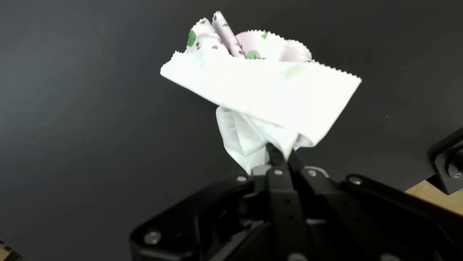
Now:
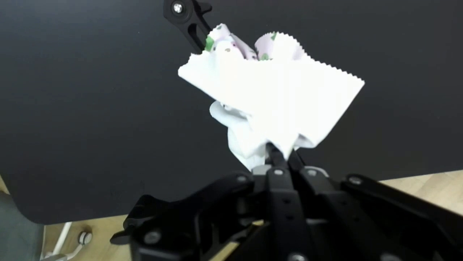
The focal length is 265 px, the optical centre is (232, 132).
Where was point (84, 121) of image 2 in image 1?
[161, 198]
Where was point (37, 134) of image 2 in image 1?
[110, 238]
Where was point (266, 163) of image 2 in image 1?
moved
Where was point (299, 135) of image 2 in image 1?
moved
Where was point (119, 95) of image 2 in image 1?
[194, 148]
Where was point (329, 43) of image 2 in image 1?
out of view
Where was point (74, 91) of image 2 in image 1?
[136, 168]
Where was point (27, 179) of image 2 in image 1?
out of view
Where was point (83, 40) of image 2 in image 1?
[124, 100]
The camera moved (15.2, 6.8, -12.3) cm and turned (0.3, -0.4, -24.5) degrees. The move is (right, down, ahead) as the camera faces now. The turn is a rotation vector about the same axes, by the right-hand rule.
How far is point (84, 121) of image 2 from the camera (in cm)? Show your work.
In image 1: (161, 198)
Lens distortion: small
With the camera's turn undone = (161, 198) rotated by (-0.3, 0.4, 24.5) degrees = (142, 164)
Disparity in x = 142 - 84 = 58 px
Pixels from centre = 142 - 232 = -90 px
Depth = (focal length * move right - pixels from centre * move ahead) / disparity = (265 * 15.2 - (-90) * (-12.3)) / 58 = (4028 - 1107) / 58 = 2921 / 58 = 50.4 cm
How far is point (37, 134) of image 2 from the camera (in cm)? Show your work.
In image 1: (110, 238)
Lens distortion: small
With the camera's turn undone = (110, 238) rotated by (-0.3, 0.4, 24.5) degrees = (79, 179)
Disparity in y = 179 - 134 = 45 px
Pixels from centre = 179 - 132 = 47 px
Depth = (focal length * move down - pixels from centre * move ahead) / disparity = (265 * 6.8 - 47 * (-12.3)) / 45 = (1802 - (-578.1)) / 45 = 2380.1 / 45 = 52.9 cm
